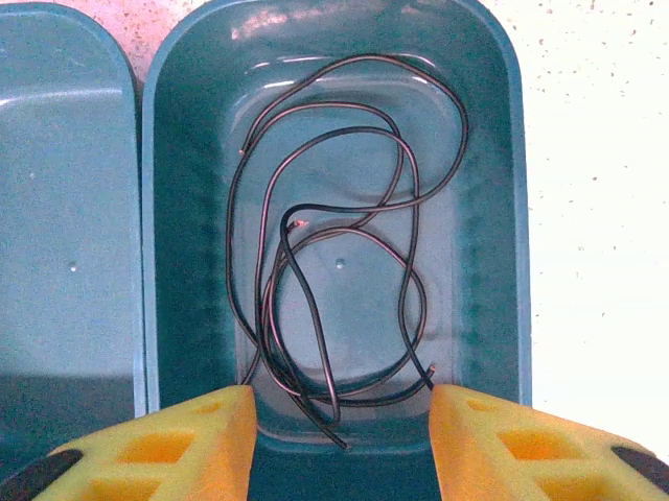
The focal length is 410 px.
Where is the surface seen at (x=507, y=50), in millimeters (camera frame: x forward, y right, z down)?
(168, 71, -85)

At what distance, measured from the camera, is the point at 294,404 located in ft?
0.785

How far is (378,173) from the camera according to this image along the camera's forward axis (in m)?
0.235

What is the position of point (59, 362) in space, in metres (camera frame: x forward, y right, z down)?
(0.252, -0.172, 0.067)

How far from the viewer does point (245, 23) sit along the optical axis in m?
0.191

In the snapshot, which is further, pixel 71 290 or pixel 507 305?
pixel 71 290

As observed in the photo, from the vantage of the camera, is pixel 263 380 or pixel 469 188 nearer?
pixel 469 188

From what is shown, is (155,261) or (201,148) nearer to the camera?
(155,261)

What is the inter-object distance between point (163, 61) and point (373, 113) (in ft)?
0.361

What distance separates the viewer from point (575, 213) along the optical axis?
22.8 centimetres

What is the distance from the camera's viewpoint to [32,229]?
25.3 centimetres

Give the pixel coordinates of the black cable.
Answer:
[335,240]

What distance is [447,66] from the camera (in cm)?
20.7

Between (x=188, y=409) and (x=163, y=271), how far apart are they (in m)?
0.122

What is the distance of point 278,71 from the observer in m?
0.228

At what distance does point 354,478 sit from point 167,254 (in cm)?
14.8

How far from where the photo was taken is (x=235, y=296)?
0.793ft

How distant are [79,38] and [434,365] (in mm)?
249
